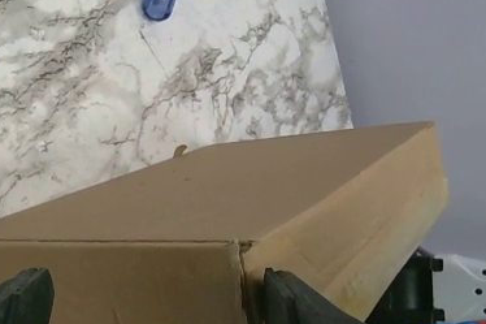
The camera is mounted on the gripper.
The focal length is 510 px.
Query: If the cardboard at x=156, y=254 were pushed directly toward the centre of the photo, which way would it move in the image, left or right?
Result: right
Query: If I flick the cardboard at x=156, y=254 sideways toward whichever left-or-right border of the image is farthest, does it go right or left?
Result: right
